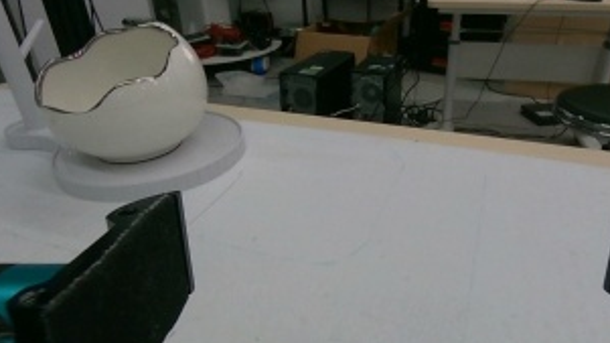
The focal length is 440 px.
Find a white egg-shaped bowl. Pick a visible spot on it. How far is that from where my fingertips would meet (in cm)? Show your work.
Where the fingertips would meet: pixel (385, 215), depth ≈ 11.2 cm
White egg-shaped bowl: pixel (122, 92), depth ≈ 32.2 cm
Ahead = object depth − fingertip depth = 32.2 − 11.2 = 21.0 cm
Right of the fingertips ≈ -17.6 cm
Down from the fingertips ≈ -7.8 cm
Distance = √(ahead² + right² + down²) = √(21.0² + (-17.6)² + (-7.8)²) = 28.5 cm
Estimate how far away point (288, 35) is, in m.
3.096
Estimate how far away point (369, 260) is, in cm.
28.4
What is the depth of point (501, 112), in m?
2.193
